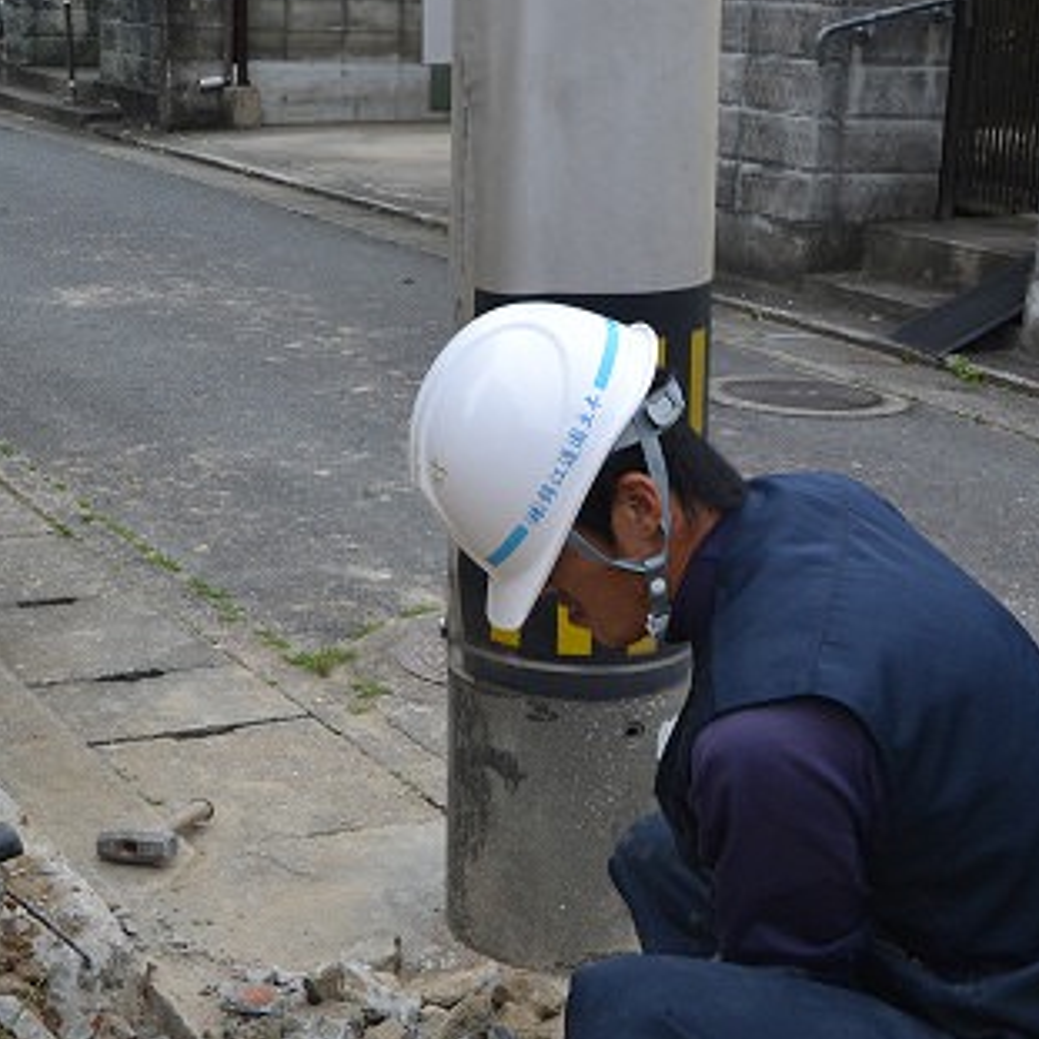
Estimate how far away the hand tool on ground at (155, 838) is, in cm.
477.3
